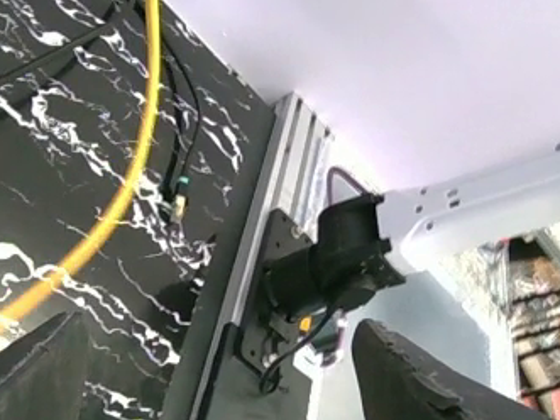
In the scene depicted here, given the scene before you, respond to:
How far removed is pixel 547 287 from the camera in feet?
7.113

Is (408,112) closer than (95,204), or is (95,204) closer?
(95,204)

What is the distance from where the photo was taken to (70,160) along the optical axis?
54.3cm

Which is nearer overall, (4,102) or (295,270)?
(4,102)

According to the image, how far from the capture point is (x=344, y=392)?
27.74 inches

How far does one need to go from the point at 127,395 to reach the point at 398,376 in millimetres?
418

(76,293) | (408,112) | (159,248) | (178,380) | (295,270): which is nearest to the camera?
(76,293)

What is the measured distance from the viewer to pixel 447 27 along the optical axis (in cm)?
80.4

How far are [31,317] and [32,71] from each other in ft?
0.714

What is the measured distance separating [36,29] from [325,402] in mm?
453

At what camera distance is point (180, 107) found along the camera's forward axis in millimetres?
690

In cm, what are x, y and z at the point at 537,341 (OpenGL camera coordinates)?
(86.0, -44.2, -225.6)

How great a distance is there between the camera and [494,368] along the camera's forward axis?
1.037 metres

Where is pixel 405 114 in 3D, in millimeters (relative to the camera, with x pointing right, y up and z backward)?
(165, 126, -901)

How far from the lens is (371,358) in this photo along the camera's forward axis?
136 millimetres

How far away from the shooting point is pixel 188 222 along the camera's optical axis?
628 millimetres

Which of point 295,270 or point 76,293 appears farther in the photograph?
point 295,270

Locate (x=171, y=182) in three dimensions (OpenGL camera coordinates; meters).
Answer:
(-0.104, 0.026, -0.630)

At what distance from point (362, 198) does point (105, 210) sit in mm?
227

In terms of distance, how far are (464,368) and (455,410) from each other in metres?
0.921

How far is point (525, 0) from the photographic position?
76.6 centimetres

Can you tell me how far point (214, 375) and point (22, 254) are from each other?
0.200 m

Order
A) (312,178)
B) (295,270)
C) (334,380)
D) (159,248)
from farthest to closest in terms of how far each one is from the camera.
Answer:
1. (312,178)
2. (334,380)
3. (295,270)
4. (159,248)
